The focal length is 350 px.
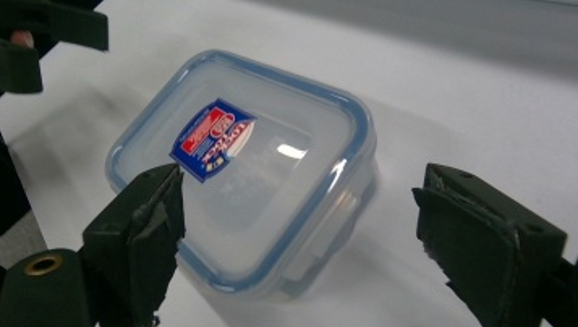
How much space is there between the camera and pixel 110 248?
6.2 cm

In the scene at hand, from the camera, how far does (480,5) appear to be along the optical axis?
200mm

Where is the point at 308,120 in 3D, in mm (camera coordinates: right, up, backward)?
(8, 17, -142)

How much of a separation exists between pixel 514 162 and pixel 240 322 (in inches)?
5.57

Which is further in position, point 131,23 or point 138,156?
point 131,23

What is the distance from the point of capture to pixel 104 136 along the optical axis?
283mm

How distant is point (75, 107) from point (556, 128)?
359mm

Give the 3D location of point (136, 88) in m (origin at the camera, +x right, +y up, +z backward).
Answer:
(-0.132, 0.065, -0.299)

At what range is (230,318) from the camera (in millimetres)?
168

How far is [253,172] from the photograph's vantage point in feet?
0.46

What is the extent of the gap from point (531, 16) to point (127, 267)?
217 millimetres

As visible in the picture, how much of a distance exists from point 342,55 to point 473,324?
0.16 m

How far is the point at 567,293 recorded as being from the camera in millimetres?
62

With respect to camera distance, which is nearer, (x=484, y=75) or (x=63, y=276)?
(x=63, y=276)

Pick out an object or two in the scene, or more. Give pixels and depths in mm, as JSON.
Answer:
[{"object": "container", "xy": [253, 167], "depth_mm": 140}]

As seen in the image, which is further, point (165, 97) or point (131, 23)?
point (131, 23)

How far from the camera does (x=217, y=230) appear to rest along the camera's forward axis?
132 millimetres

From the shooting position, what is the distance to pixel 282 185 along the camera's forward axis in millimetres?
131
